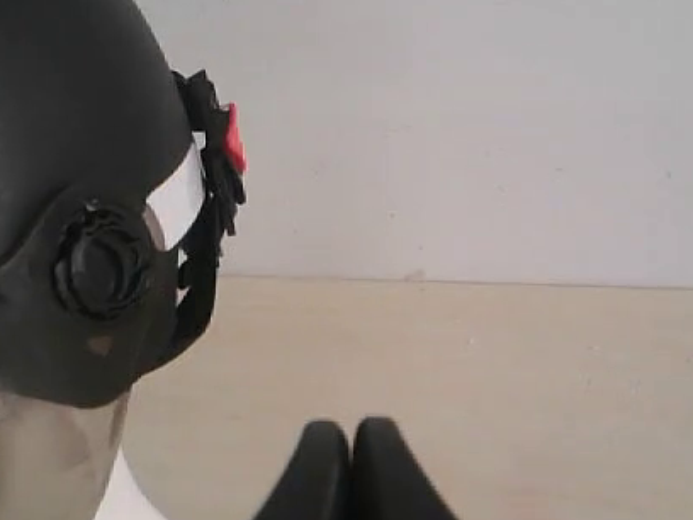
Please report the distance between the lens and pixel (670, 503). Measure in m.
The camera is 0.499 meters from pixel (670, 503).
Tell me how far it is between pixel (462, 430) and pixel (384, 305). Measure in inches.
Around 7.5 inches.
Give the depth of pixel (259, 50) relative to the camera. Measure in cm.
Around 68.2 centimeters.
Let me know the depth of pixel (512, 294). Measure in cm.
The depth is 73.4 centimeters.
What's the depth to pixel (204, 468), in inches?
I'd say 23.1 inches.
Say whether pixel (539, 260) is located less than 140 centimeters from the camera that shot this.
Yes.
